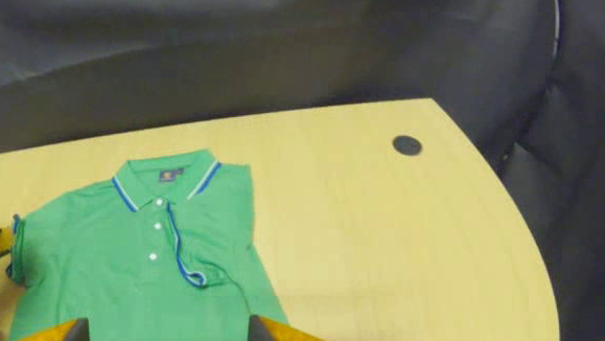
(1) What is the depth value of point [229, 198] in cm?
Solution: approx. 48.6 cm
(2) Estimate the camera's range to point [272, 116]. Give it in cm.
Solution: approx. 66.2 cm
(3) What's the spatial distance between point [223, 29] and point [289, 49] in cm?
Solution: approx. 12.4 cm
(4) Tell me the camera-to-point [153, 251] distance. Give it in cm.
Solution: approx. 39.0 cm
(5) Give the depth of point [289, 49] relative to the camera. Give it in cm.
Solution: approx. 56.9 cm
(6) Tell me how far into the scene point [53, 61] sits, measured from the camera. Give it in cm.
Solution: approx. 45.8 cm
